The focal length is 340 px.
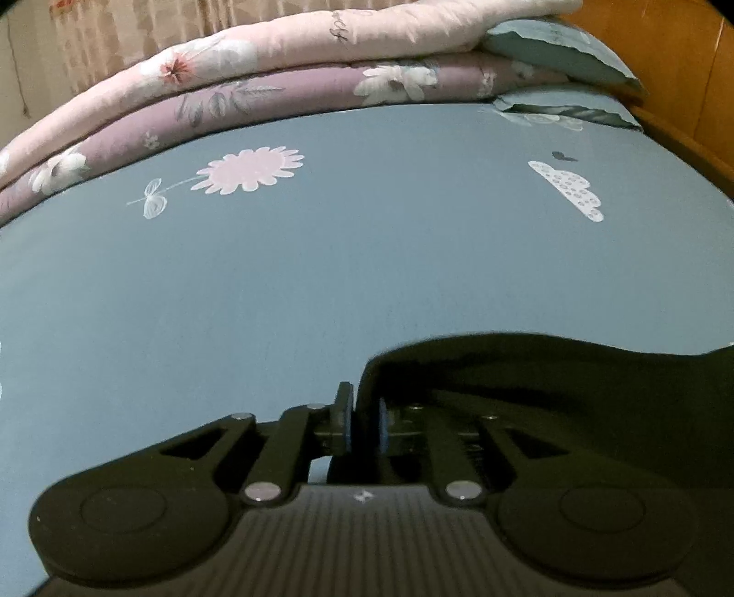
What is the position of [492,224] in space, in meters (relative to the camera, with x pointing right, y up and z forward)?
(0.121, 0.077, 0.305)

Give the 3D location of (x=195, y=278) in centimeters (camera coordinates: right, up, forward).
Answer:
(-15.3, 2.4, 27.9)

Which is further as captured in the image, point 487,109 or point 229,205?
point 487,109

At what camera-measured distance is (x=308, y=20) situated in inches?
19.37

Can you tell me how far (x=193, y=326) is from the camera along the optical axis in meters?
0.242

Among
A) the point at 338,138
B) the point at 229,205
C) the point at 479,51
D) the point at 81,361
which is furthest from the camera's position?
the point at 479,51

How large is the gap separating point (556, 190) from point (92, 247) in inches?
23.42

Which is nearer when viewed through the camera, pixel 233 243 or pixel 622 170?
pixel 233 243

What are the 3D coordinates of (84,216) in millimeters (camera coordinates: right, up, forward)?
(-469, 148, 408)

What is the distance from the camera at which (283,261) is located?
0.284 m

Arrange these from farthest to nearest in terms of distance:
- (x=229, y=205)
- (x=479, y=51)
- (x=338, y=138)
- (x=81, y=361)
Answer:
1. (x=479, y=51)
2. (x=338, y=138)
3. (x=229, y=205)
4. (x=81, y=361)

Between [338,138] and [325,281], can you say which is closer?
[325,281]

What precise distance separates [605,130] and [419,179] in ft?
1.866

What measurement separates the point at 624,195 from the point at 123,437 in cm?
60.5

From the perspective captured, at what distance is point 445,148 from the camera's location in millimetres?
428

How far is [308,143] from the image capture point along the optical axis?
45.9cm

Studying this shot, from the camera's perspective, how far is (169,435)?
183 mm

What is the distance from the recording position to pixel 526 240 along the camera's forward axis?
28.7cm

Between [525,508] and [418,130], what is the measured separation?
53.0 centimetres

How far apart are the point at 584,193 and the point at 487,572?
0.444 m

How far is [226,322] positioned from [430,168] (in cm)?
29.2

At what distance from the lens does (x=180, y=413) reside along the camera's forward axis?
19.4cm

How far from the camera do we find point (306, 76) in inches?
21.56
